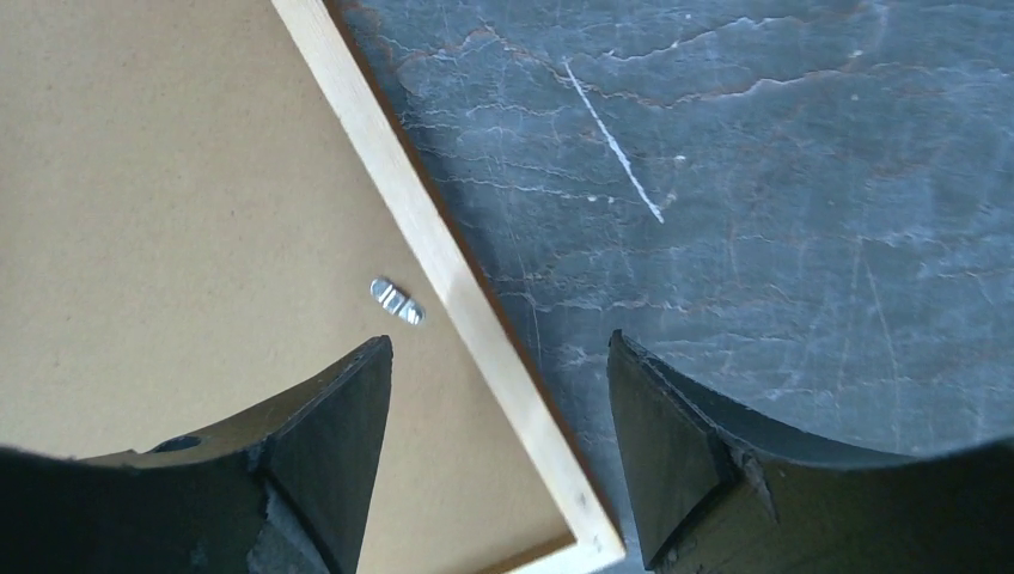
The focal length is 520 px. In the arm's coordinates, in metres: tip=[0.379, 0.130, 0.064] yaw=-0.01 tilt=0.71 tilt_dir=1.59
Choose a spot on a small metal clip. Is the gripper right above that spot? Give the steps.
Small metal clip: pixel (399, 305)
Spot straight below the gripper: (503, 309)
Gap right in the picture ≈ -0.042 m
Gap up in the picture ≈ 0.001 m
Picture right, in the arm's axes = (cos(yaw), sin(yaw)) = (cos(-0.01), sin(-0.01)) = (1.000, -0.010)
Picture up, in the arm's axes = (-sin(yaw), cos(yaw)) = (0.010, 1.000)
Move = gap right × picture right + gap up × picture up = -0.042 × (1.000, -0.010) + 0.001 × (0.010, 1.000) = (-0.042, 0.001) m
New position = tip + move = (0.379, 0.130) + (-0.042, 0.001) = (0.337, 0.131) m
Distance to move = √((-0.042)² + 0.001²) = 0.042 m
Lined up (within 0.02 m)? 0.042 ≥ 0.02, so no
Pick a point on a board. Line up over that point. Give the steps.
Board: pixel (213, 209)
Spot straight below the gripper: (503, 309)
Gap right in the picture ≈ -0.113 m
Gap up in the picture ≈ 0.038 m
Picture right, in the arm's axes = (cos(yaw), sin(yaw)) = (cos(-0.01), sin(-0.01)) = (1.000, -0.010)
Picture up, in the arm's axes = (-sin(yaw), cos(yaw)) = (0.010, 1.000)
Move = gap right × picture right + gap up × picture up = -0.113 × (1.000, -0.010) + 0.038 × (0.010, 1.000) = (-0.113, 0.039) m
New position = tip + move = (0.379, 0.130) + (-0.113, 0.039) = (0.266, 0.169) m
Distance to move = √((-0.113)² + 0.039²) = 0.120 m
Lined up to begin with (within 0.02 m)? 0.120 ≥ 0.02, so no
